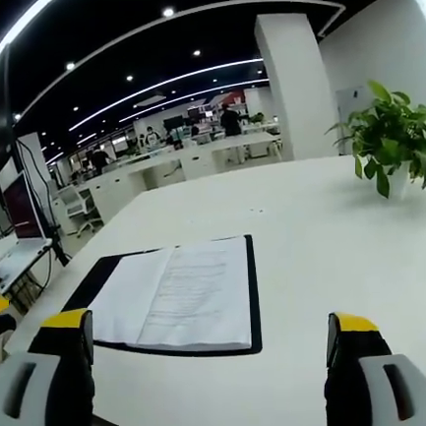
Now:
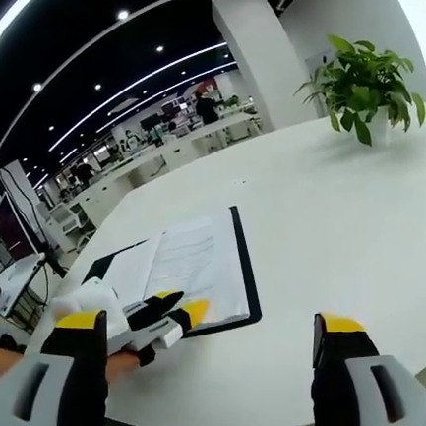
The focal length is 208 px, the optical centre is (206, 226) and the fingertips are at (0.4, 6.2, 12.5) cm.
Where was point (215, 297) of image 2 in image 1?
[221, 322]
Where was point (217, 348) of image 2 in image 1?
[217, 371]
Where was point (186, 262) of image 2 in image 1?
[196, 283]
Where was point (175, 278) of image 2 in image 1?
[183, 297]
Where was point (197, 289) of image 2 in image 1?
[204, 312]
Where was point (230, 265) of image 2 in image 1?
[239, 293]
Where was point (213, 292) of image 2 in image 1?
[220, 317]
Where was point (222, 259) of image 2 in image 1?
[232, 287]
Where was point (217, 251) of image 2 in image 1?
[229, 278]
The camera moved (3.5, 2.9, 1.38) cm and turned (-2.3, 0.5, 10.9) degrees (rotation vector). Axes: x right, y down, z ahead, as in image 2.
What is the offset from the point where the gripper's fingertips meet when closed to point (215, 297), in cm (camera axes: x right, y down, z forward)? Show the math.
In image 1: (221, 322)
Lens distortion: too large to triangulate
Estimated depth: about 28.7 cm
Right of the camera: about 1.4 cm
Down from the camera: about 10.2 cm
Offset = (right, down, depth) - fingertips = (1.4, 10.2, 28.7) - (0.4, 6.2, 12.5) = (1.0, 4.0, 16.2) cm
If I closed now, would that point be between the fingertips? no
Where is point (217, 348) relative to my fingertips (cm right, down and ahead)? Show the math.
In image 1: (217, 371)
Lens distortion: too large to triangulate
Estimated depth: about 23.1 cm
Right of the camera: about 1.5 cm
Down from the camera: about 15.4 cm
Offset = (right, down, depth) - fingertips = (1.5, 15.4, 23.1) - (0.4, 6.2, 12.5) = (1.1, 9.2, 10.6) cm
If I closed now, would that point be between the fingertips? no
